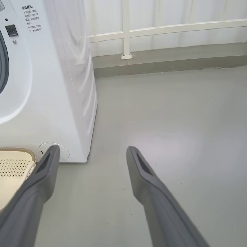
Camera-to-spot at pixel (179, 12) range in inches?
43.3 inches

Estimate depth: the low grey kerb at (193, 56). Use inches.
43.7 inches

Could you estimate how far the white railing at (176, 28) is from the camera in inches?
44.4 inches

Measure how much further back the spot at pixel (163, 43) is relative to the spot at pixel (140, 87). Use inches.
9.8 inches

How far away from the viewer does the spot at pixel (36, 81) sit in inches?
14.5 inches

